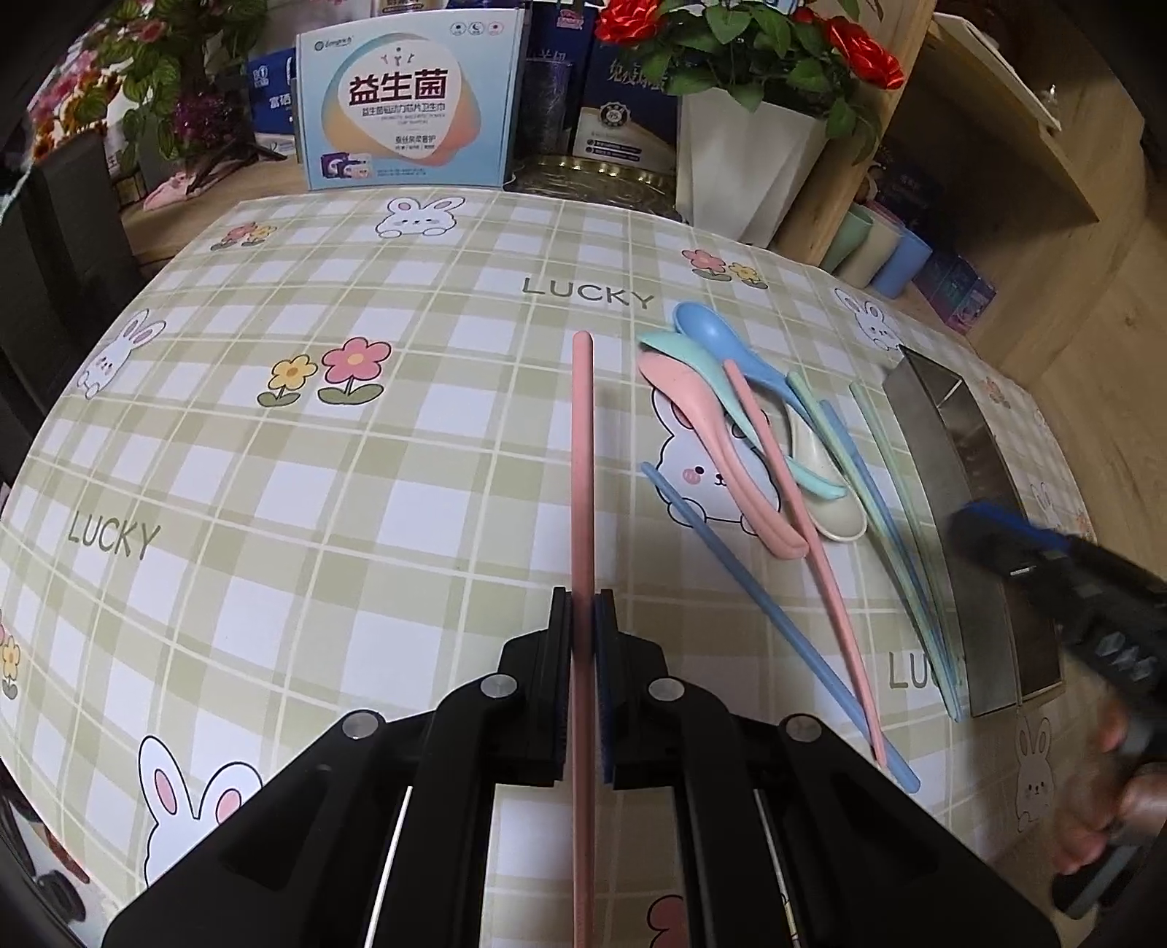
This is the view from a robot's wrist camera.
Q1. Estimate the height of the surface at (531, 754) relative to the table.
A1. 9.3 centimetres

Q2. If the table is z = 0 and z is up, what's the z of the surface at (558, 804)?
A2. 0.0 centimetres

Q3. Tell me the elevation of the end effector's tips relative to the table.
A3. 4.3 centimetres

